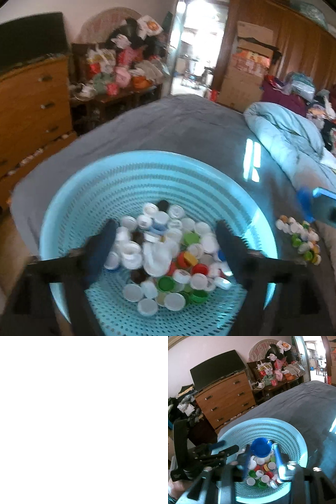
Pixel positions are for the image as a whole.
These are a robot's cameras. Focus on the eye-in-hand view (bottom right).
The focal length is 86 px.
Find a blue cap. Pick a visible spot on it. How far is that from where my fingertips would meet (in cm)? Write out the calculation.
Where the fingertips would meet: at (261, 448), depth: about 12.9 cm
Blue cap: at (261, 448), depth: about 11.9 cm
Ahead = object depth - fingertip depth = 11.9 - 12.9 = -1.0 cm
Right of the fingertips: about -0.1 cm
Down from the fingertips: about -0.4 cm
Straight-line distance = sqrt(ahead^2 + right^2 + down^2) = sqrt((-1.0)^2 + (-0.1)^2 + (-0.4)^2) = 1.1 cm
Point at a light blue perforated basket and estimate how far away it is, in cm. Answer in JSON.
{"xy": [296, 441], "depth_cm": 28.1}
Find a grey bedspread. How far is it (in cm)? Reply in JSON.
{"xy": [310, 403], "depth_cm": 58.1}
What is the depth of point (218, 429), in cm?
118.2
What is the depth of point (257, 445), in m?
0.120
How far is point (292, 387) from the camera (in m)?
1.516
